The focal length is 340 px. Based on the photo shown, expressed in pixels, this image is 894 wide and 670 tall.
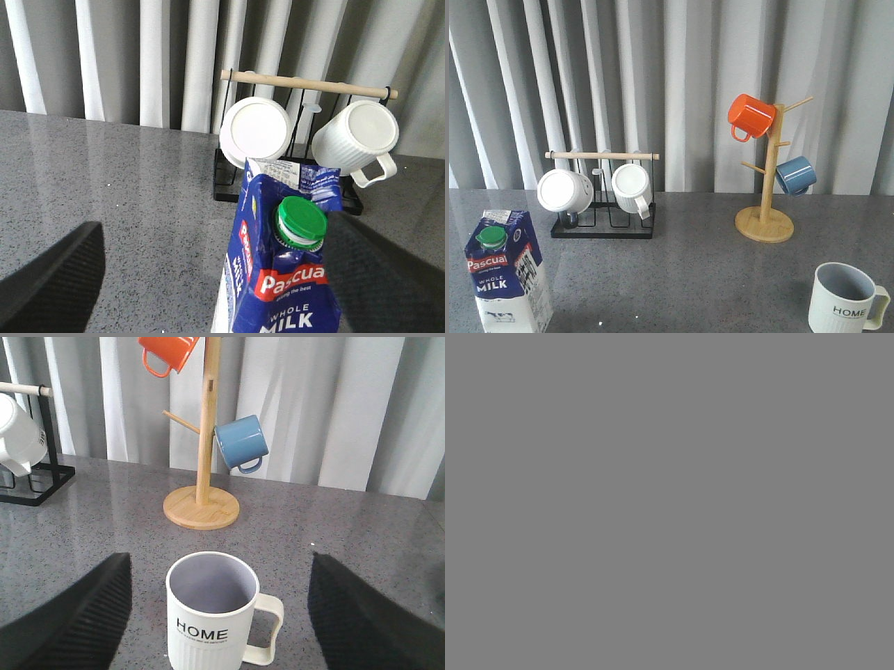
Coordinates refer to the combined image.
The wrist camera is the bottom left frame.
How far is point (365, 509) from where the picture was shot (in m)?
0.64

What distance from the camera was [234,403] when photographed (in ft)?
2.25

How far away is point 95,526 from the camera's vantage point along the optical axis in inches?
20.75

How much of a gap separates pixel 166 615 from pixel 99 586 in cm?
31.7

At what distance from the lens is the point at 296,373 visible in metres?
0.61

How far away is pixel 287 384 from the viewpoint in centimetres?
61.8

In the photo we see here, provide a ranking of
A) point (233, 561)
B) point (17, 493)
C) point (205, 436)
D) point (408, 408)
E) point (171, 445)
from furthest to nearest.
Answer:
1. point (171, 445)
2. point (408, 408)
3. point (17, 493)
4. point (205, 436)
5. point (233, 561)

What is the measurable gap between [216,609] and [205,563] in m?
0.06

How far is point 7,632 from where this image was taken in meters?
0.07

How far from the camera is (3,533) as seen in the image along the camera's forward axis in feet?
1.61

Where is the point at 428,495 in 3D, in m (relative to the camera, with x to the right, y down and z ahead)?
(0.419, -0.002, 0.710)

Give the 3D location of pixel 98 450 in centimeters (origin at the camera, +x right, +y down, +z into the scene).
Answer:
(-28.5, -10.4, 76.9)

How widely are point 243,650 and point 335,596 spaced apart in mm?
251

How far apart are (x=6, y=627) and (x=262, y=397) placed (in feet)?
2.01

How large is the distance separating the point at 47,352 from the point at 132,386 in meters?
0.16

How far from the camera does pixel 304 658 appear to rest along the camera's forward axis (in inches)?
14.01

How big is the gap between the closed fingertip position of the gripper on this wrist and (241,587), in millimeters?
227

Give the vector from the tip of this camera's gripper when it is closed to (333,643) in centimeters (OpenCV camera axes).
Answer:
(3.3, 1.4, -1.0)

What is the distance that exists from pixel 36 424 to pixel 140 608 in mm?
352

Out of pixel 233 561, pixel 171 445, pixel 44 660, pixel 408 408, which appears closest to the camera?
pixel 44 660

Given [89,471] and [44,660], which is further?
[89,471]

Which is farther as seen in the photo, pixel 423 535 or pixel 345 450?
pixel 345 450

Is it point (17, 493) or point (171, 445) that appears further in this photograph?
point (171, 445)

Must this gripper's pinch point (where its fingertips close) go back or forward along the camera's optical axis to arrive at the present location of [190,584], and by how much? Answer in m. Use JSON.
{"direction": "forward", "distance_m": 0.229}

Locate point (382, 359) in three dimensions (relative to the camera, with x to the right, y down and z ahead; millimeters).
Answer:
(264, -230, 575)

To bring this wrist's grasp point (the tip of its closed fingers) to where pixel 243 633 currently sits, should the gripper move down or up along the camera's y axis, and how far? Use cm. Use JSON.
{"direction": "down", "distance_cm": 8.9}

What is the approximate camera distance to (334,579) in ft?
0.33
